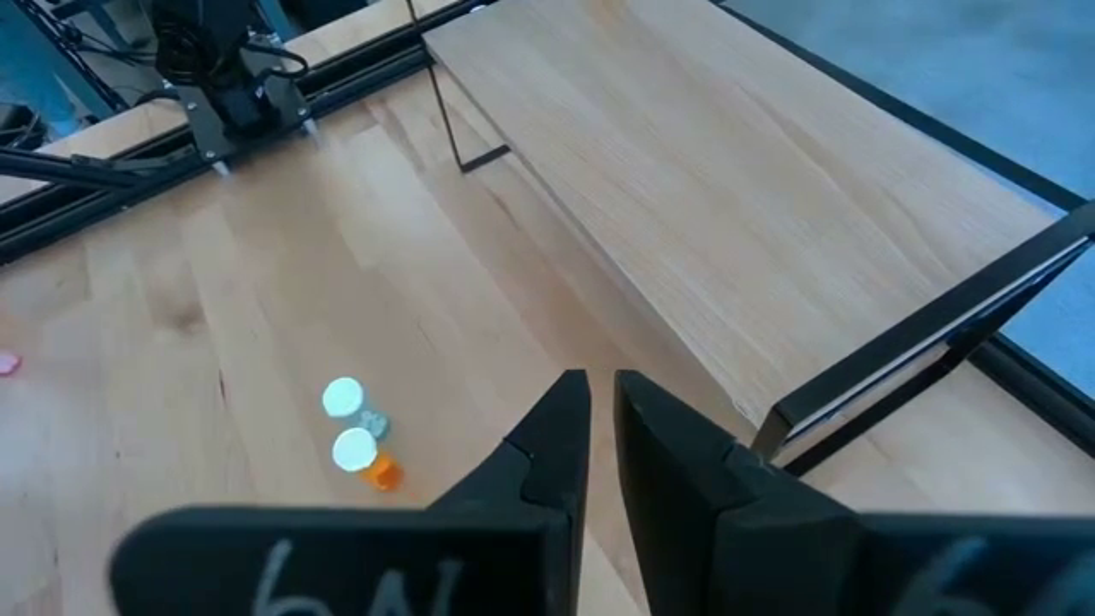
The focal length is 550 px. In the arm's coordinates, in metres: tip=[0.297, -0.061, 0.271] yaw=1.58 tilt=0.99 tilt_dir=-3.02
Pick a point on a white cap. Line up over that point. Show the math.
White cap: at (355, 444)
Where the gripper would land: (633, 597)
Error right in the image ≈ -0.168 m
Error up in the image ≈ 0.082 m
Image right, in the arm's axes = (cos(yaw), sin(yaw)) = (cos(1.58), sin(1.58)) = (-0.009, 1.000)
Image up, in the arm's axes = (-sin(yaw), cos(yaw)) = (-1.000, -0.009)
Move = error right * image right + error up * image up = -0.168 * (-0.009, 1.000) + 0.082 * (-1.000, -0.009) = (-0.080, -0.169) m
Target = tip + move = (0.297, -0.061) + (-0.080, -0.169) = (0.217, -0.230) m
Length of the move = sqrt((-0.080)^2 + (-0.169)^2) = 0.187 m
Lined up already (within 0.02 m)? 0.187 >= 0.02, so no
